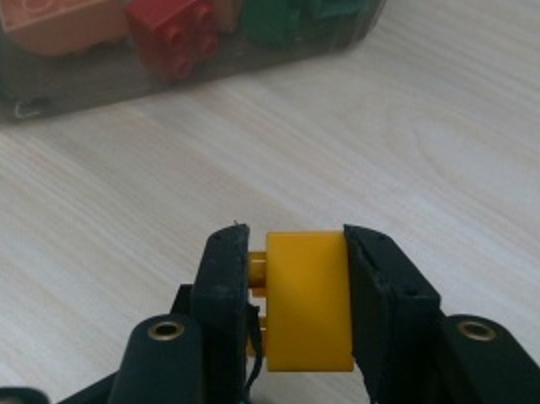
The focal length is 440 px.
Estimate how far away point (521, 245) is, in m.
0.176
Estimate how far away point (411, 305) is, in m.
0.071
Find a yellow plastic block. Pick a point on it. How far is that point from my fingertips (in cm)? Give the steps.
Where the fingertips would meet: pixel (293, 257), depth ≈ 11.2 cm
Yellow plastic block: pixel (309, 315), depth ≈ 9.2 cm
Ahead = object depth − fingertip depth = 9.2 − 11.2 = -2.0 cm
Right of the fingertips ≈ 0.2 cm
Down from the fingertips ≈ 1.1 cm
Distance = √(ahead² + right² + down²) = √((-2.0)² + 0.2² + 1.1²) = 2.3 cm
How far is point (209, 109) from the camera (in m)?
0.198
